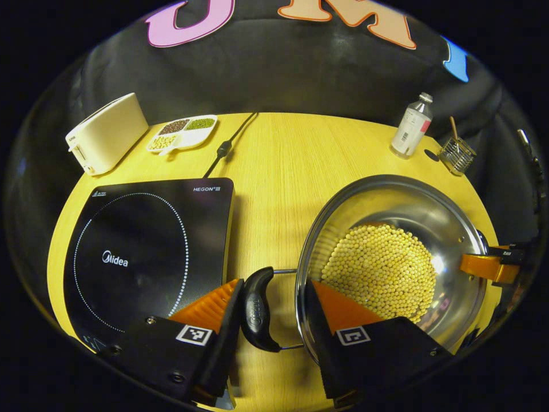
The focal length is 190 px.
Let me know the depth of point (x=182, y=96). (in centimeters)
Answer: The depth is 38.0 cm.
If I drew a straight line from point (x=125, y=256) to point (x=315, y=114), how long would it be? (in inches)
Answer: Approximately 20.8 in.
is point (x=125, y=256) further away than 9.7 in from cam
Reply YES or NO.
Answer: NO
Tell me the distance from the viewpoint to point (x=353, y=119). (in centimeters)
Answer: About 41.9 cm.
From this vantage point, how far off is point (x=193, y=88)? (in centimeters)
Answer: Point (x=193, y=88) sits about 36.0 cm away.
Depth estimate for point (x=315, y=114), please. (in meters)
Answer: The depth is 0.433 m.
